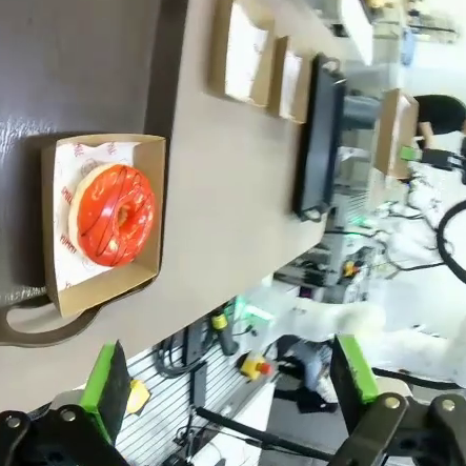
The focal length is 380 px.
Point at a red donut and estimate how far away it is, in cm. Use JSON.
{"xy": [113, 203], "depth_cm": 30.9}
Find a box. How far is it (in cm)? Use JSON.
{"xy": [113, 283], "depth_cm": 35.4}
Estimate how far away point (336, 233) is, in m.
2.44
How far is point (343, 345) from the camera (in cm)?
12.4
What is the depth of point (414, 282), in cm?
306.1
